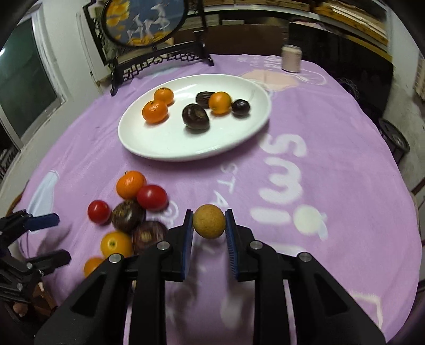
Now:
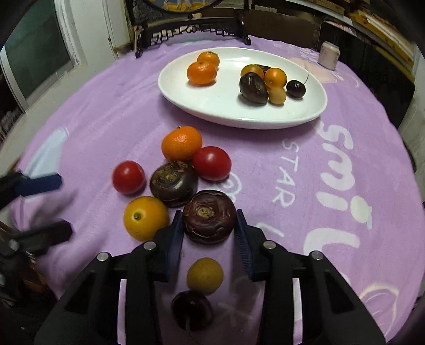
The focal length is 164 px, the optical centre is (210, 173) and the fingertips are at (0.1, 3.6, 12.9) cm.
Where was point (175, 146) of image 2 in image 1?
[124, 188]
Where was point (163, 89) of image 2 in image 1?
[121, 136]
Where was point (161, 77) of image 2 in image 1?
[121, 124]
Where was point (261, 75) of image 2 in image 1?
[204, 103]
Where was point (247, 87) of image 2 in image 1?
[188, 118]
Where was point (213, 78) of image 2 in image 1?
[166, 114]
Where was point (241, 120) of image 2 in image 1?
[179, 155]
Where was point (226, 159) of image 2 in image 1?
[161, 193]
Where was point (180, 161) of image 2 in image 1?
[128, 200]
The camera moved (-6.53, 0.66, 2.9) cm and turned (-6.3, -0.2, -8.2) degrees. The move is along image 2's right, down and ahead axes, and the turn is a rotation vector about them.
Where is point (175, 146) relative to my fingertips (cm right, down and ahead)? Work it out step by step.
In image 1: (124, 188)
Lens distortion: too large to triangulate
Depth: about 13.5 cm
Right of the camera = (x - centre x) * depth / focal length = (175 - 210) * 13.5 / 164 = -2.9 cm
Down from the camera = (y - centre y) * depth / focal length = (146 - 173) * 13.5 / 164 = -2.2 cm
Offset = (right, down, depth) - fingertips = (-2.9, -2.2, 13.5) - (0.1, 3.6, 12.9) = (-3.0, -5.8, 0.6) cm
Would the fingertips close on that exact spot? no
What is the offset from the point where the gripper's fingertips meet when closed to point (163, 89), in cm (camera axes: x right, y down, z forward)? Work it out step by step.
In image 1: (121, 136)
Lens distortion: too large to triangulate
Depth: about 18.0 cm
Right of the camera: about -5.9 cm
Down from the camera: about -10.5 cm
Offset = (right, down, depth) - fingertips = (-5.9, -10.5, 18.0) - (0.1, 3.6, 12.9) = (-6.0, -14.1, 5.1) cm
Would the fingertips close on that exact spot? no
